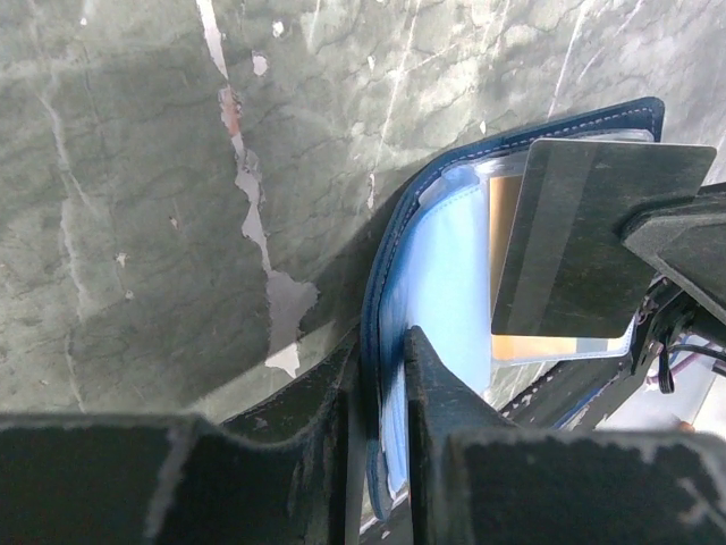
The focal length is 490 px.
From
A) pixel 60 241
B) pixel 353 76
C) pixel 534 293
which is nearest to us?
pixel 60 241

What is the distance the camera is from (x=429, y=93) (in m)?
0.143

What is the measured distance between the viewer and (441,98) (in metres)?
0.147

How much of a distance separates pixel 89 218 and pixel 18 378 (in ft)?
0.125

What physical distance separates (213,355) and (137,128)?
0.204ft

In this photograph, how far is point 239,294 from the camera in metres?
0.134

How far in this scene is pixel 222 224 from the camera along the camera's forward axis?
12.2cm

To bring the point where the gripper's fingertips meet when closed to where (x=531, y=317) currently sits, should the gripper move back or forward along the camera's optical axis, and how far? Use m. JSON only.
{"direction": "forward", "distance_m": 0.034}

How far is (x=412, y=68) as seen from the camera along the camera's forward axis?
0.136 meters

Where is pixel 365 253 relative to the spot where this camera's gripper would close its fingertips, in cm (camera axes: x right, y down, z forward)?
(-0.7, -2.4, 0.6)

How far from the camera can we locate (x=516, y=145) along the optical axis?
0.168m

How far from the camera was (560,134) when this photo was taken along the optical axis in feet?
0.585

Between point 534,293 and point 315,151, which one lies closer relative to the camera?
point 315,151

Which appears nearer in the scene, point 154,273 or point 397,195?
point 154,273

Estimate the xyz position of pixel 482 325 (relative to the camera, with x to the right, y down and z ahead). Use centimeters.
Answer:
(4.7, 2.1, 18.8)

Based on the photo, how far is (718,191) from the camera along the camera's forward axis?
143mm

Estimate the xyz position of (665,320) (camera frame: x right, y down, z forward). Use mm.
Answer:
(242, 38, 368)

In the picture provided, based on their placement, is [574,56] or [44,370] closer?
[44,370]

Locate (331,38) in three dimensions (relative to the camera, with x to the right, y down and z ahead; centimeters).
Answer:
(-0.7, -5.6, 11.8)

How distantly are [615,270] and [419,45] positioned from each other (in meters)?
0.100

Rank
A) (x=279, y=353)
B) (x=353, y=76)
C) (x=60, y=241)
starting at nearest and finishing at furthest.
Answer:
(x=60, y=241)
(x=353, y=76)
(x=279, y=353)

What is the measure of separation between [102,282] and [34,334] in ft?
0.054

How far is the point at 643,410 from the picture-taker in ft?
1.620

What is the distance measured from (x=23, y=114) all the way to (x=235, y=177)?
0.134 feet

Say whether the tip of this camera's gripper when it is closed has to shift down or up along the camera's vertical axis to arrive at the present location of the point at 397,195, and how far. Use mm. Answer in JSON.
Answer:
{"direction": "up", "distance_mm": 42}

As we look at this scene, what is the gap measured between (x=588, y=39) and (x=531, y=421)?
0.224 meters

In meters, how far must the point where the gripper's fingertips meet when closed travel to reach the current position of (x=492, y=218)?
0.057
